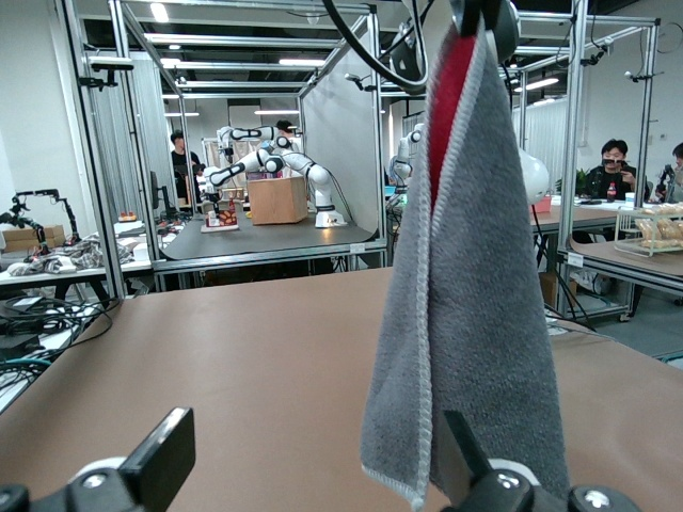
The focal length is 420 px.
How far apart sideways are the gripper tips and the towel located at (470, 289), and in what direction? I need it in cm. Right by 6.2 cm
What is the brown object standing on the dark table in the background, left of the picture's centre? It looks like a brown cardboard box.
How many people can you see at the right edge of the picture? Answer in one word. Two
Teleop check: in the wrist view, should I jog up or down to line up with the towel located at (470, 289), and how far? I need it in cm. Up by 5.0 cm
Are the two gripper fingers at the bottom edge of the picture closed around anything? No, the two fingers at the bottom are spread wide apart and aren't closed around anything.
